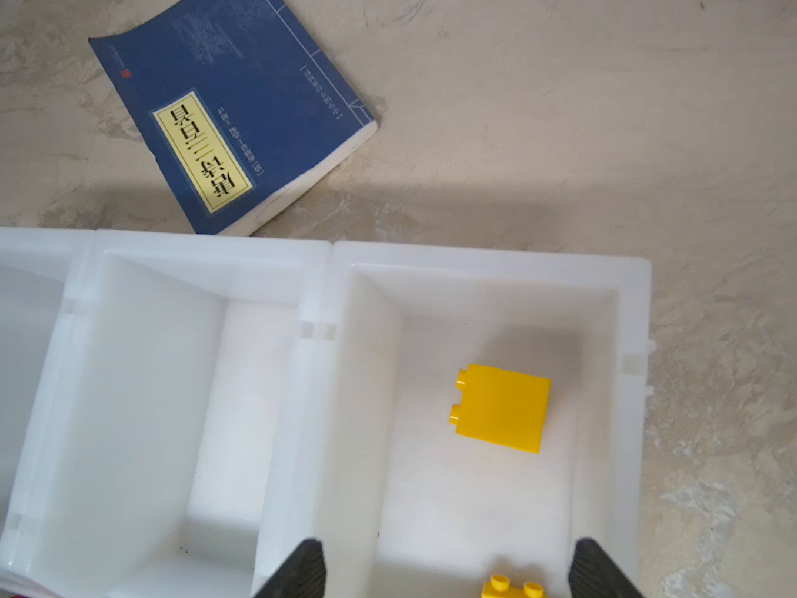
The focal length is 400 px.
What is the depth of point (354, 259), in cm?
16.0
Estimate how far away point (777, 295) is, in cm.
19.8
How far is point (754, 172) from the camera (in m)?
0.21
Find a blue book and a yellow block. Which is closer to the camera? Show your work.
Blue book: pixel (244, 106), depth ~ 26.5 cm
Yellow block: pixel (503, 408), depth ~ 18.2 cm
Comparison: 18.2 < 26.5
Closer to the camera: yellow block
